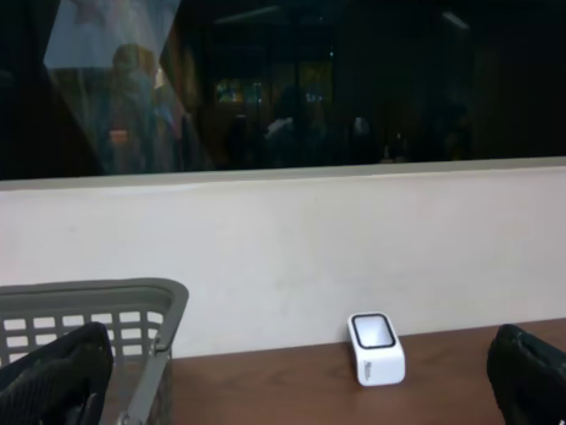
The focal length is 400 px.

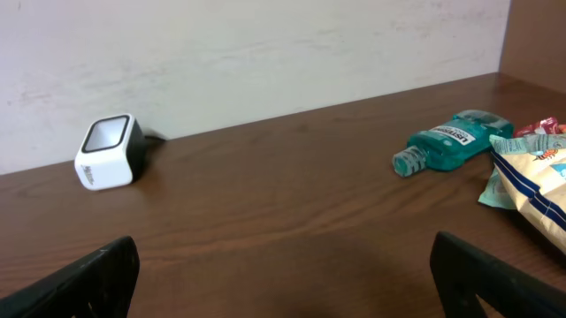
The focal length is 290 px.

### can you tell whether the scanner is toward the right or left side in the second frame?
Left

